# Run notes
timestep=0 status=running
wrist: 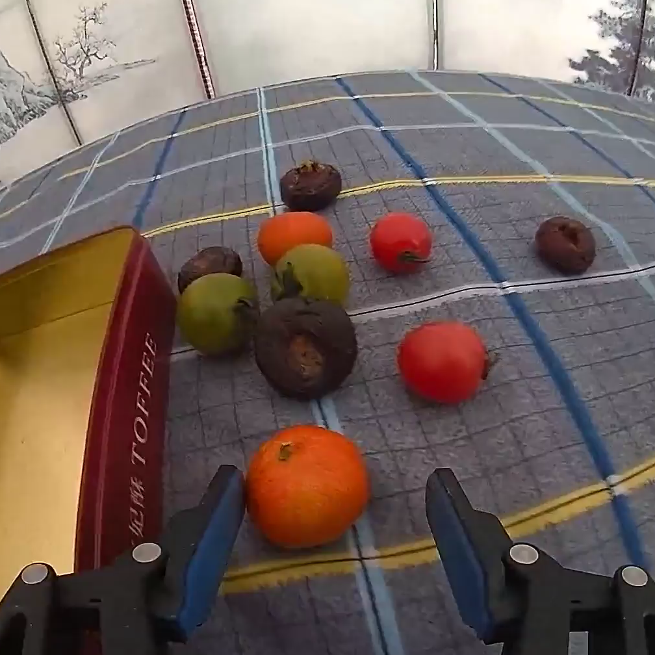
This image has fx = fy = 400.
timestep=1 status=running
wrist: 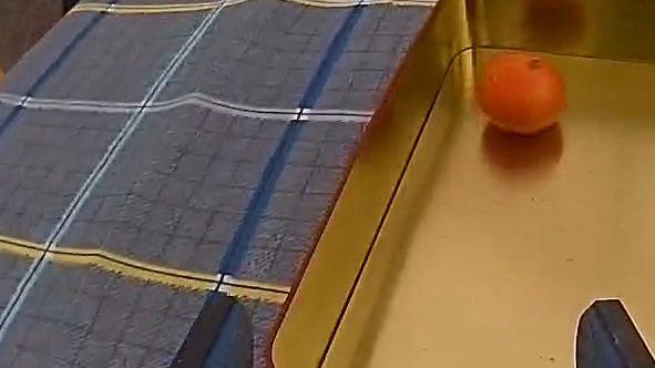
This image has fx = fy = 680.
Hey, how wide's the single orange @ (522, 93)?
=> ~4.2 cm
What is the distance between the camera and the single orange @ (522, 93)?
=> ~30.4 cm
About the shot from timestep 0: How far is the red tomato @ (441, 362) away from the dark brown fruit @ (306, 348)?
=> ~4.9 cm
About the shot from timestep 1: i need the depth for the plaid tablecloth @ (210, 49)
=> ~41.0 cm
